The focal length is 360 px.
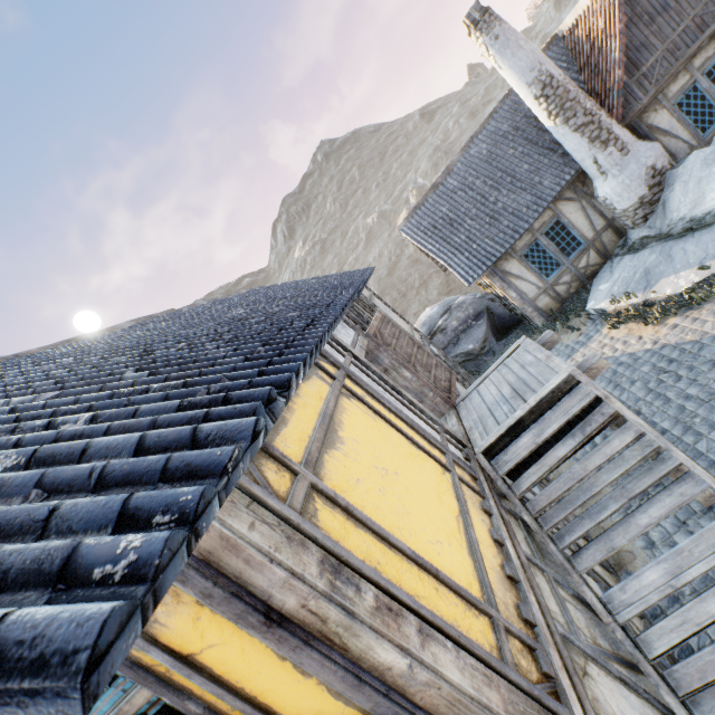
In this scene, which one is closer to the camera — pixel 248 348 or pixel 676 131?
pixel 248 348

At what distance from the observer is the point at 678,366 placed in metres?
7.11

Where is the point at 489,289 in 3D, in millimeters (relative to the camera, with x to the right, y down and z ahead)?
(5225, -2668, 14109)

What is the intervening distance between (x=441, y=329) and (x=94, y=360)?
12442mm

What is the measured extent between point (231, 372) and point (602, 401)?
4.42m

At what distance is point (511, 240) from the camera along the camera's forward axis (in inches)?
439

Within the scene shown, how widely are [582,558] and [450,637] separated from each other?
277 centimetres

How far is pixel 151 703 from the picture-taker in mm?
2084

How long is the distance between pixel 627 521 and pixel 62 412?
5175 mm

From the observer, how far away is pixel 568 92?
9.30m

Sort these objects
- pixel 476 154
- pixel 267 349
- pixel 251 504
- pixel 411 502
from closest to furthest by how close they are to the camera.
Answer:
pixel 251 504 < pixel 267 349 < pixel 411 502 < pixel 476 154

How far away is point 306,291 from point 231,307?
5.06 ft

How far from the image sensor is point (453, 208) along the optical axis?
12.6 metres

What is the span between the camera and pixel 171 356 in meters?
2.96

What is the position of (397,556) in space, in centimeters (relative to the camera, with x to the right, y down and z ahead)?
(27, 135, 243)

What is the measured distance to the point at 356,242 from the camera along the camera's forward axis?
71.9 metres

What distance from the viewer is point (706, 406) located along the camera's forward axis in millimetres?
6160

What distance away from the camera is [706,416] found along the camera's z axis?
605 centimetres

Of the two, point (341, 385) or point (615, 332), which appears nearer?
point (341, 385)

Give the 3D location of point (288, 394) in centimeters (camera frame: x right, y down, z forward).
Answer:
(-36, 20, 187)

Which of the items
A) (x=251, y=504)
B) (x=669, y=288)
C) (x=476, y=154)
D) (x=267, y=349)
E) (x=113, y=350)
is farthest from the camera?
(x=476, y=154)

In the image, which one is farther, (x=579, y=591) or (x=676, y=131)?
(x=676, y=131)

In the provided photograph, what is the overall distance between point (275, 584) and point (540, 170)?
43.0 ft
